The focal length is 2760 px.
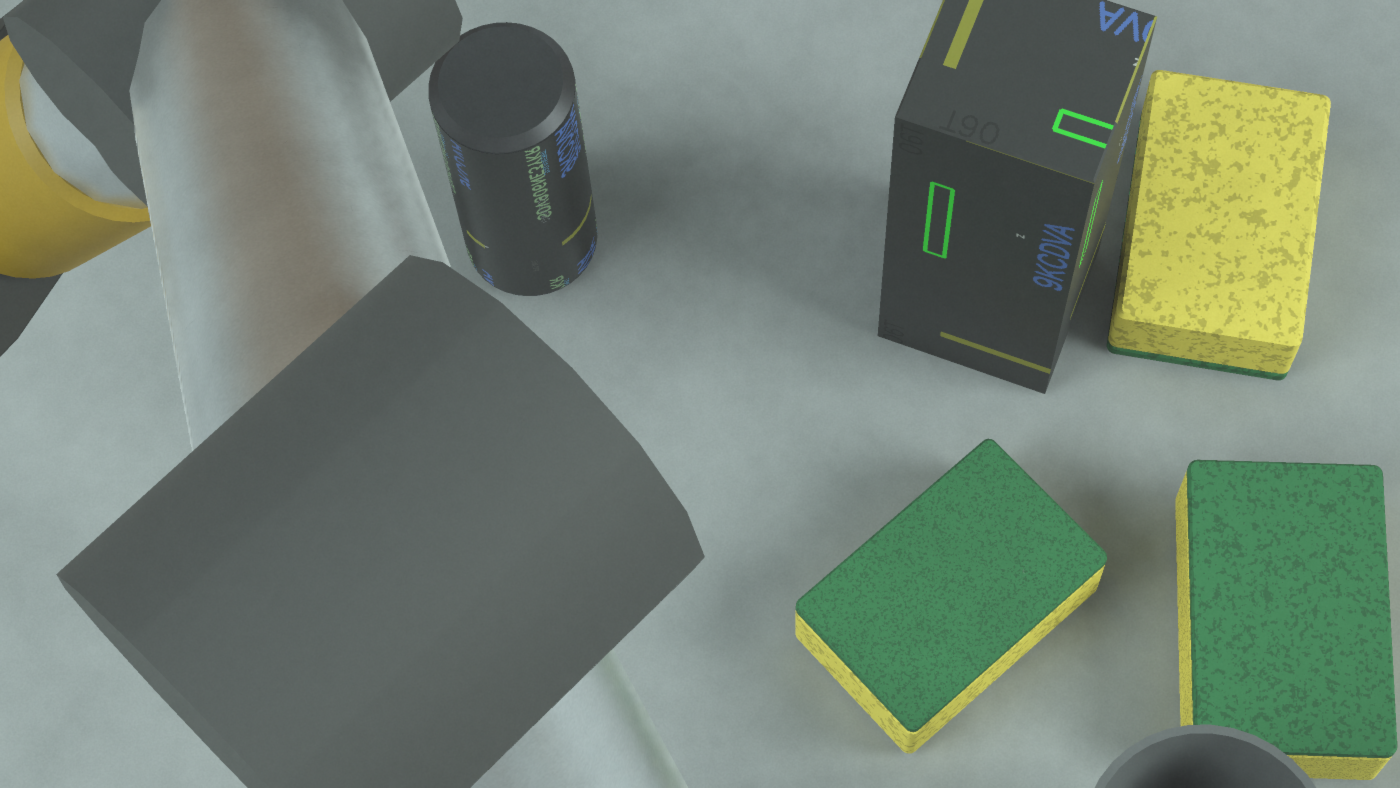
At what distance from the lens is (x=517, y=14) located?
3.775 feet

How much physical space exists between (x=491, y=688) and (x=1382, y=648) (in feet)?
1.983

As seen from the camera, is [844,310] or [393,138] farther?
[844,310]

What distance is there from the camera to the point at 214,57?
61.5 cm

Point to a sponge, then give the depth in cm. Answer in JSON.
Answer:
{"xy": [1220, 225], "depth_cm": 106.4}

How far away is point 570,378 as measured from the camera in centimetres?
46.5

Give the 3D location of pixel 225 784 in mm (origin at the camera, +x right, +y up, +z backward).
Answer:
(-178, -146, -1032)

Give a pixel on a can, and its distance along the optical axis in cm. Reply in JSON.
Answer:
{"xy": [515, 157], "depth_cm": 98.6}

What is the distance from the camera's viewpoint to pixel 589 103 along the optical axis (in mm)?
1134

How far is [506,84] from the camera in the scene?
3.237 ft

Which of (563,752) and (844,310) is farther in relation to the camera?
(844,310)

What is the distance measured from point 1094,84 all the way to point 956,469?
0.175 meters

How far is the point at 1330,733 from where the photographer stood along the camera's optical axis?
987mm

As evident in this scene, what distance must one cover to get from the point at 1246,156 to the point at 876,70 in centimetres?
15.8

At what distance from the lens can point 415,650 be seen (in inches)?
17.91

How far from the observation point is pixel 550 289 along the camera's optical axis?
1.095 m

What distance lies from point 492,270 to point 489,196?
72 millimetres

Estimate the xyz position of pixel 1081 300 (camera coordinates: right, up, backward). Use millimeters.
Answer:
(152, 37, -1095)

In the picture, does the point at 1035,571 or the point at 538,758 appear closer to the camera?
the point at 538,758
